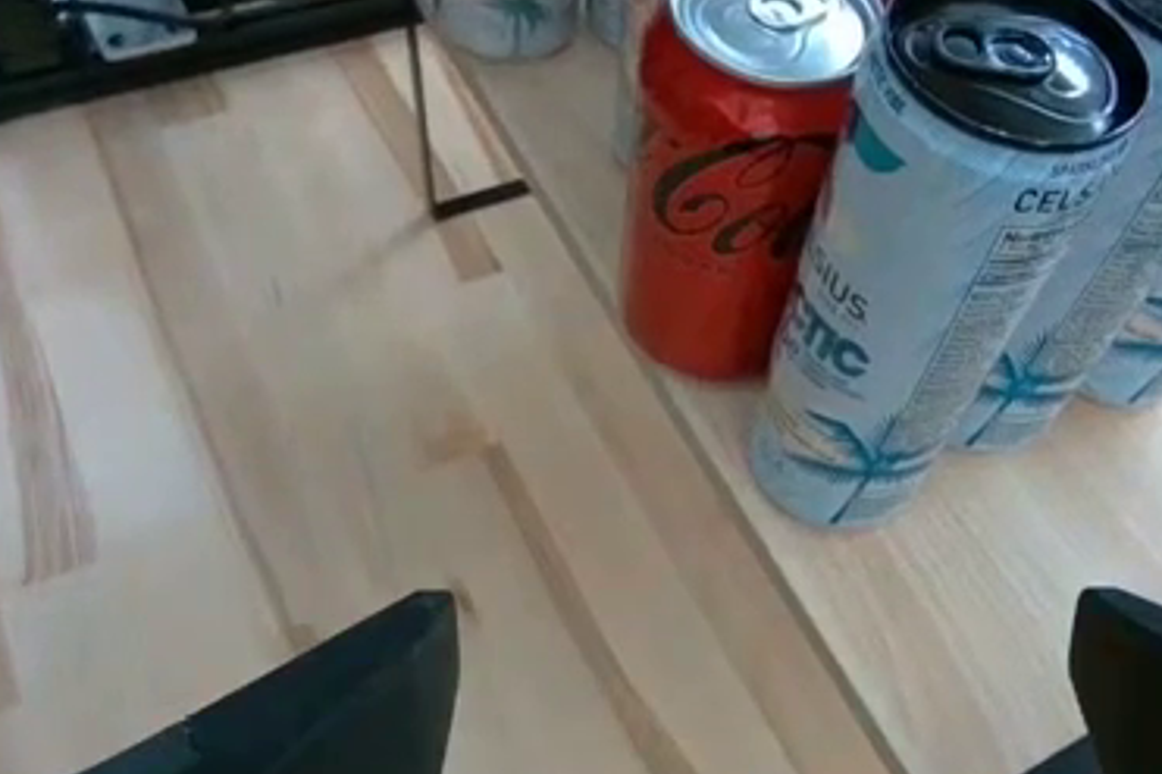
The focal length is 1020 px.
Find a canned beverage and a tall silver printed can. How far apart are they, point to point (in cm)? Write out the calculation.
Canned beverage: at (1000, 79), depth ≈ 19.6 cm
Tall silver printed can: at (515, 10), depth ≈ 37.6 cm
Offset in the image plane ≈ 15.7 cm
Depth offset = 37.6 − 19.6 = 18.0 cm
Straight-line distance = √(offset in the image plane² + depth offset²) = √(15.7² + 18.0²) = 23.9 cm
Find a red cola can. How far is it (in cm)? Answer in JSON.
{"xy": [765, 26], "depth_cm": 24.4}
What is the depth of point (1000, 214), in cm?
19.9
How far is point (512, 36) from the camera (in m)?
0.386
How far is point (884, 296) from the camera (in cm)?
22.6
